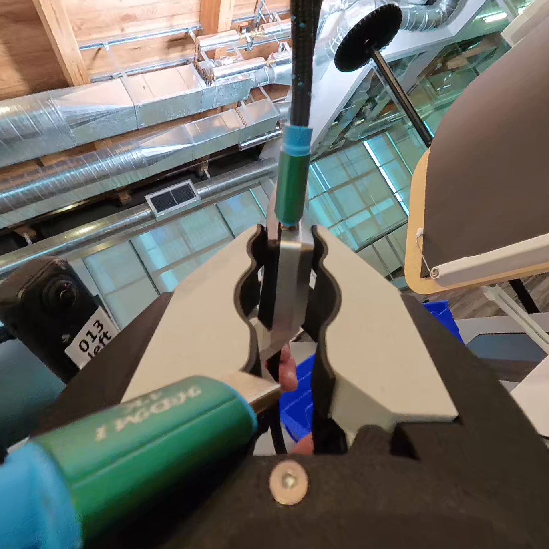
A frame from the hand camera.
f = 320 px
Please compute the straight-line distance between pixel column 456, row 3 and pixel column 281, row 315. I need it in feet. Number only. 13.6
In this picture, how far from the camera is pixel column 480, row 21 (feet)? Number only. 11.4
is pixel column 224, row 137 behind pixel column 281, row 315 depth-wise
True or false? true
Depth to pixel column 56, row 61, please. I need it in feet. Number only. 8.7
i need the depth for pixel column 509, row 195
I need it in feet. Number only. 1.0
how far is pixel column 84, row 352 from pixel column 509, row 195 in real life
I need it in feet. Number only. 1.3
In terms of distance to the camera, which is greater: pixel column 456, row 3 or pixel column 84, row 352? pixel column 456, row 3
Distance, pixel column 224, row 137 to pixel column 56, row 61 (feet)? Number only. 5.2
